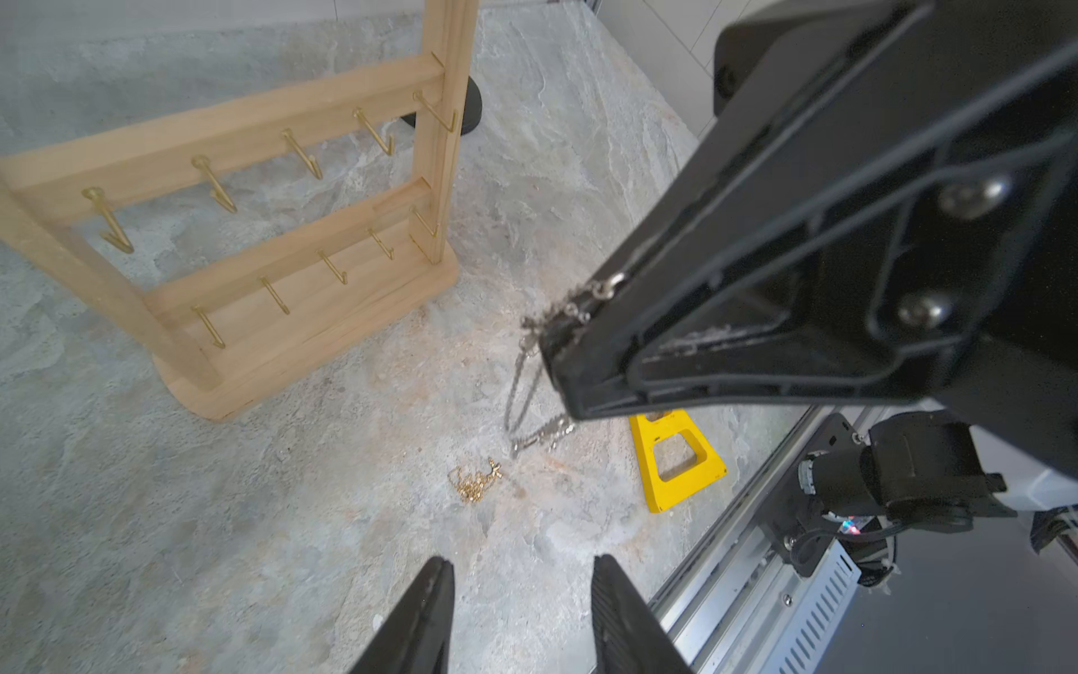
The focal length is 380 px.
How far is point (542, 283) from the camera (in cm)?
41.4
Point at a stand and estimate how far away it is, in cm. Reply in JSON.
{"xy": [245, 119], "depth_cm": 17.4}
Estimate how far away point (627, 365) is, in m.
0.075
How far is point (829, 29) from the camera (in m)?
0.069
